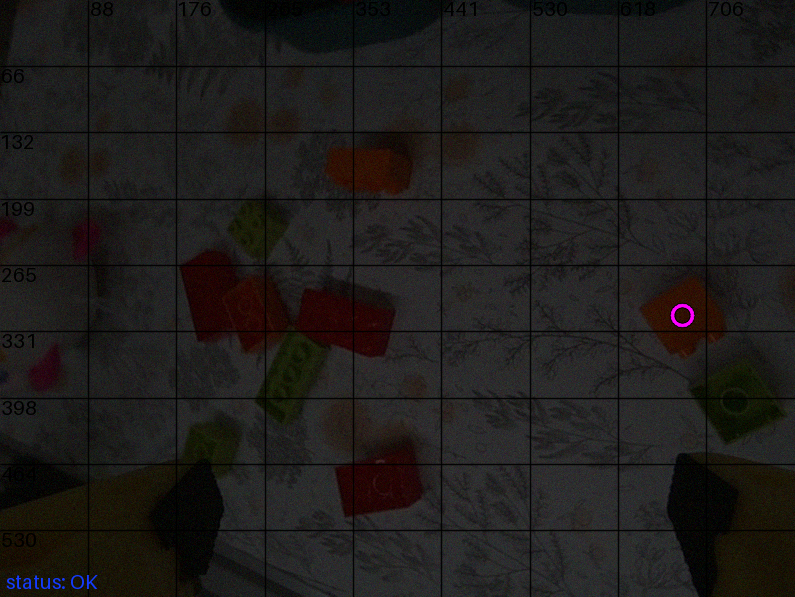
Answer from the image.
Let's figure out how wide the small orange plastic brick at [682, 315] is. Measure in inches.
That'd be about 1.3 inches.
